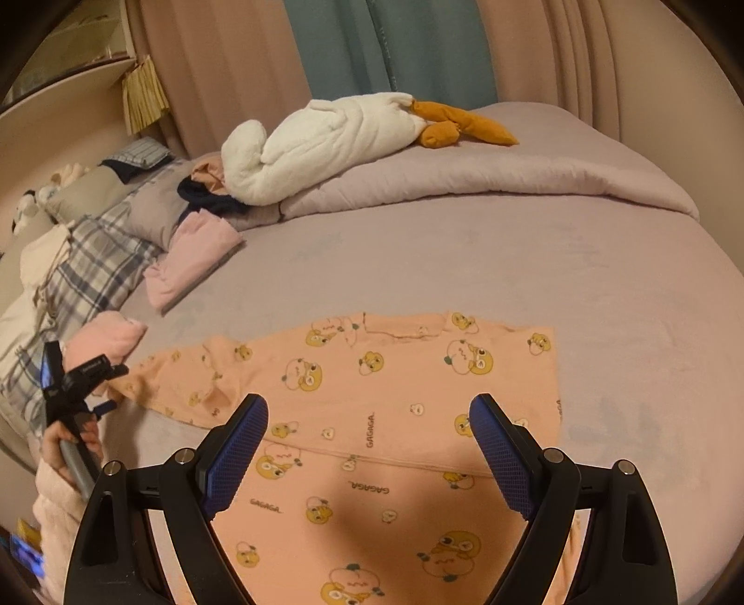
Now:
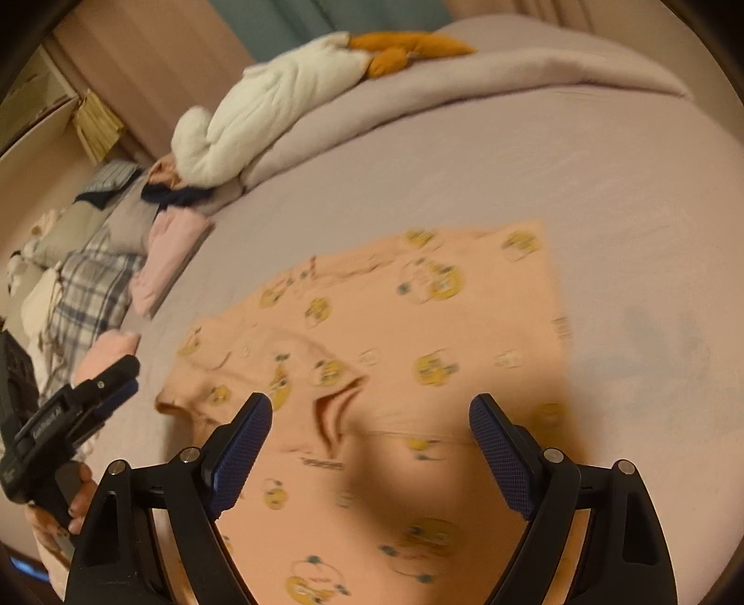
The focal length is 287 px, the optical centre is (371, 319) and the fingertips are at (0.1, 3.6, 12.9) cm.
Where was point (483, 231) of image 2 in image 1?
[510, 327]
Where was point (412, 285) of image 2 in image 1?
[455, 358]
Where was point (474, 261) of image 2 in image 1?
[503, 350]
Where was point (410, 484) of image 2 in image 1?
[445, 505]
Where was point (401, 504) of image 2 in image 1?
[435, 519]
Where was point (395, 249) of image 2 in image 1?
[442, 327]
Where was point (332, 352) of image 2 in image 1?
[385, 400]
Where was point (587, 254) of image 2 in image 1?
[582, 357]
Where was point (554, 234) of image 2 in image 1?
[561, 338]
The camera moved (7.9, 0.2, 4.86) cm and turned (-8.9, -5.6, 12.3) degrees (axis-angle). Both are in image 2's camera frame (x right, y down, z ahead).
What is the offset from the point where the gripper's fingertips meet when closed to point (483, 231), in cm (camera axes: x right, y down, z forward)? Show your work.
In image 1: (510, 327)
Lens distortion: too large to triangulate
Estimated depth ≈ 21.3 cm
Right of the camera ≈ 9.1 cm
Down from the camera ≈ -7.1 cm
Offset = (right, down, depth) - fingertips = (9.1, -7.1, 21.3) - (0.1, 3.6, 12.9) = (9.0, -10.7, 8.4) cm
Between the fingers? no
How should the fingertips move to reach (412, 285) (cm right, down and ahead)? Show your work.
In image 1: (455, 358)
Lens distortion: small
Corrected for the turn = (455, 358) rotated by (8.9, 5.6, -12.3) degrees = (488, 292)
Shift in x = 488 - 412 = 76 px
Pixels from centre = 488 - 371 = 117 px
Depth = (focal length × move right - pixels from centre × move ahead) / shift = (287 × 7.9 - 117 × 4.86) / 76 = (2267.3 - 568.62) / 76 = 1698.68 / 76 = 22.4 cm
Right of the camera = (x - centre x) × depth / focal length = (412 - 371) × 22.4 / 287 = 3.2 cm
Down from the camera = (y - centre y) × depth / focal length = (285 - 319) × 22.4 / 287 = -2.7 cm
Offset = (right, down, depth) - fingertips = (3.2, -2.7, 22.4) - (0.1, 3.6, 12.9) = (3.1, -6.3, 9.5) cm
Between the fingers? no
